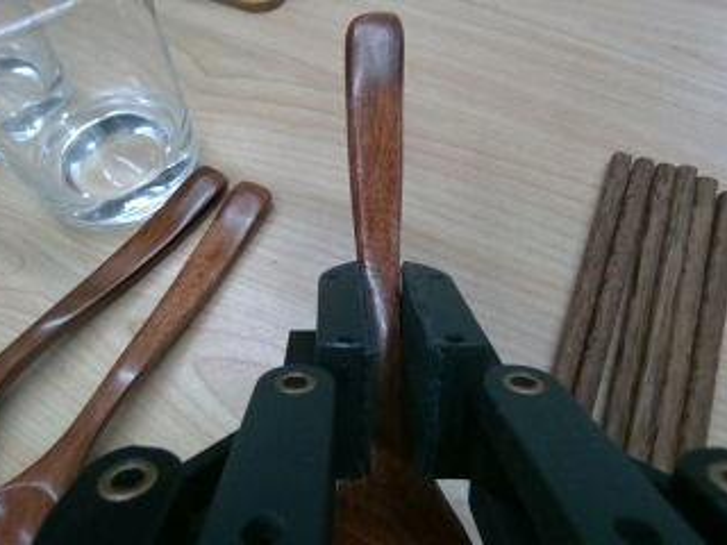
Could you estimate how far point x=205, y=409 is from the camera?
I'd estimate 15.1 centimeters.

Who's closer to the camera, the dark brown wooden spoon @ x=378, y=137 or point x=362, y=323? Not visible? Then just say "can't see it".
Should be point x=362, y=323.

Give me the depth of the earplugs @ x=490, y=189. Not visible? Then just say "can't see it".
can't see it

